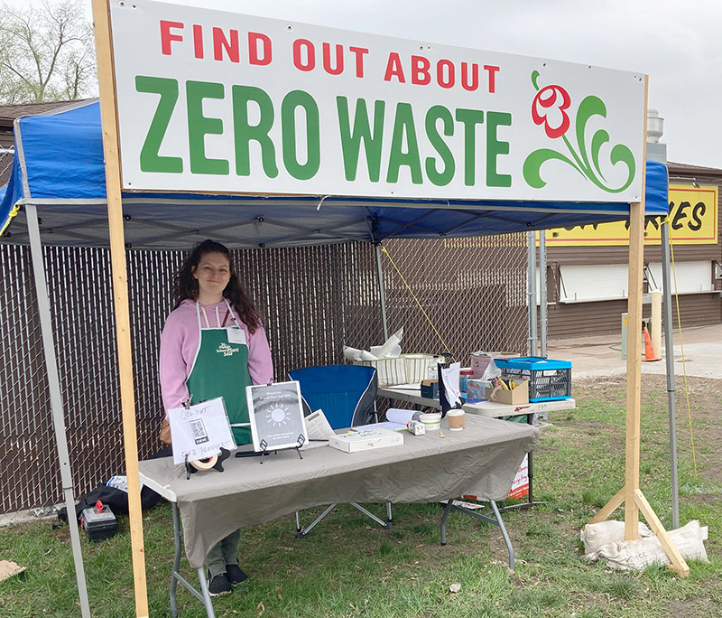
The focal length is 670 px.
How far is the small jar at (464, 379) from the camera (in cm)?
469.5
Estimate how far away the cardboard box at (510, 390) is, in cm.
412.1
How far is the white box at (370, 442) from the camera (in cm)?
311.9
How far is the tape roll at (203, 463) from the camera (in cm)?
268.9
